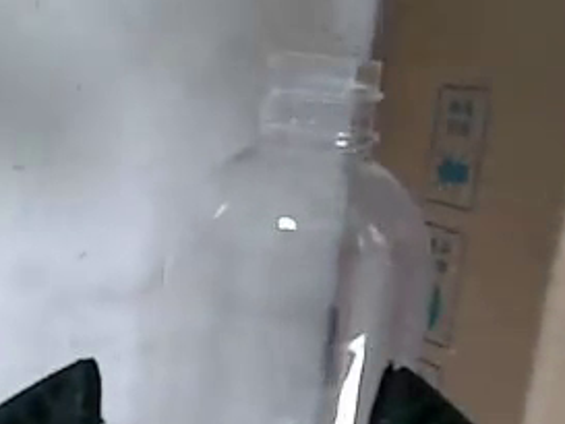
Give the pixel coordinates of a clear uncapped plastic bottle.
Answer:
(294,214)

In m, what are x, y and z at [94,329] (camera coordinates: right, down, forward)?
(-0.035, 0.022, 0.168)

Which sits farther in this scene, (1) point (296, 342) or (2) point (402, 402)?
(1) point (296, 342)

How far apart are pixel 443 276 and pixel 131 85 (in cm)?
6.5

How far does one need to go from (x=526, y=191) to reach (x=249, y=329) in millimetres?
60

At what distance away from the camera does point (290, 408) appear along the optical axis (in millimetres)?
187

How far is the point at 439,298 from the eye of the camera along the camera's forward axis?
0.171 metres

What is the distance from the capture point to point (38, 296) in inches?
6.39

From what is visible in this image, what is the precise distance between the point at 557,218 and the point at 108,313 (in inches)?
3.08

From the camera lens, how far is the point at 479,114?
6.45 inches

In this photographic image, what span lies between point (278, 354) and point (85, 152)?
0.056 meters

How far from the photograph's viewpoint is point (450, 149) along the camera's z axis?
0.558ft

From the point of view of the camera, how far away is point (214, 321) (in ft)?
0.589

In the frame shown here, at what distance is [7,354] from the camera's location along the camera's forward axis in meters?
0.161

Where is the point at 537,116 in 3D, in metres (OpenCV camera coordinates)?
(0.039, -0.014, 0.152)

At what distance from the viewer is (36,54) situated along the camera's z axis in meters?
0.158
